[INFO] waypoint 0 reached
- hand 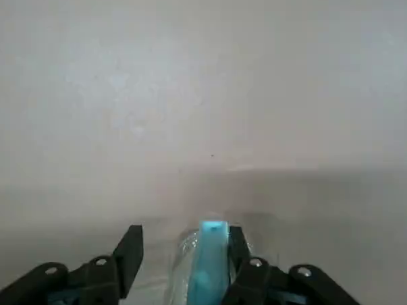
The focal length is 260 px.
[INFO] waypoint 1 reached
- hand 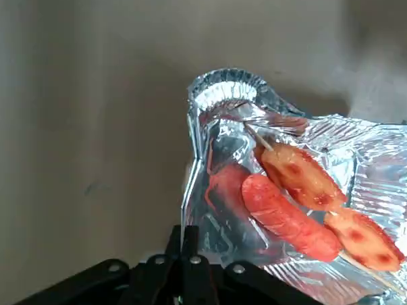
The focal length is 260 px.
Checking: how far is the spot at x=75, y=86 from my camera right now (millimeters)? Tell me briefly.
I'd estimate 209 millimeters.
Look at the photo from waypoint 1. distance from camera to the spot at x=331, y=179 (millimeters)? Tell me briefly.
The spot at x=331, y=179 sits about 177 millimeters away.
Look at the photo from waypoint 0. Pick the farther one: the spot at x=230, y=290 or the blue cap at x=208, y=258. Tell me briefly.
The blue cap at x=208, y=258 is further.
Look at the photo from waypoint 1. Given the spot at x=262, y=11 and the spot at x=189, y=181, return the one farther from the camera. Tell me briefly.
The spot at x=262, y=11, it's more distant.
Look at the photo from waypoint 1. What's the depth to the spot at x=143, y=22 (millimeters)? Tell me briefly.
Close to 198 millimeters.
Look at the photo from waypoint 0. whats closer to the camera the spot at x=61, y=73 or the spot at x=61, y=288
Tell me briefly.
Pretty sure it's the spot at x=61, y=288.
